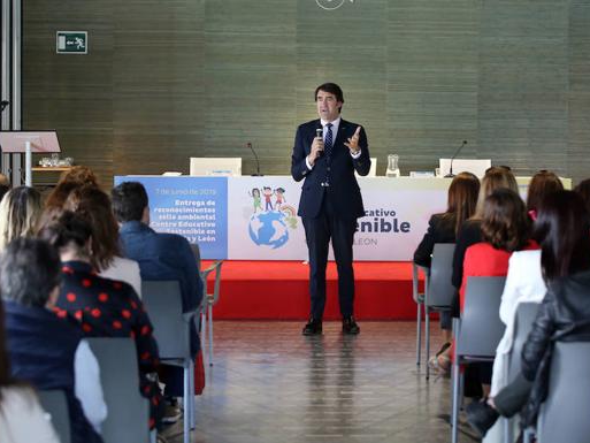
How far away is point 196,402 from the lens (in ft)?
18.7

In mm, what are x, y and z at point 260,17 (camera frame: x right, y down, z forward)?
(-436, -2573, 12487)

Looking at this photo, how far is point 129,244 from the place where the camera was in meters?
4.64

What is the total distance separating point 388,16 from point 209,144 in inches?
109

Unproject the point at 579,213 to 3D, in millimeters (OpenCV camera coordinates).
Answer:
(1066, -30, 3728)

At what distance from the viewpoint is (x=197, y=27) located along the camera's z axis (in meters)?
12.5

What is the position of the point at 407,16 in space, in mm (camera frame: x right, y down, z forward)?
(1427, -2593, 12542)

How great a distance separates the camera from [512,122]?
12.6 metres

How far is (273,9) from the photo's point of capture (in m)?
12.5

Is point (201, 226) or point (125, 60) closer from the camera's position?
point (201, 226)

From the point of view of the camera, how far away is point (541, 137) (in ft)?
41.4

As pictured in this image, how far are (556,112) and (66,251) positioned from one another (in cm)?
1024

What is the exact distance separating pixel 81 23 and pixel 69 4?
0.29 meters

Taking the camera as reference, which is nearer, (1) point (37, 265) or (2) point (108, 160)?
(1) point (37, 265)

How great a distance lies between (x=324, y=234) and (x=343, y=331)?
788 mm

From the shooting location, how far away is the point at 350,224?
7.73 meters

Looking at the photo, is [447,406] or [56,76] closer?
[447,406]

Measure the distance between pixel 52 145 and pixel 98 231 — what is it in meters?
5.44

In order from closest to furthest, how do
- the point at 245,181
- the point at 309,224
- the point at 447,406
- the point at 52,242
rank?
1. the point at 52,242
2. the point at 447,406
3. the point at 309,224
4. the point at 245,181

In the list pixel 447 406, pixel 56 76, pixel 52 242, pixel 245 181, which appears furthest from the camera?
pixel 56 76

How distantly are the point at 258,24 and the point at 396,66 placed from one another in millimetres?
1823

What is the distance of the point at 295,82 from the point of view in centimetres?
1251

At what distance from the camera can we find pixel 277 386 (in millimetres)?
6085
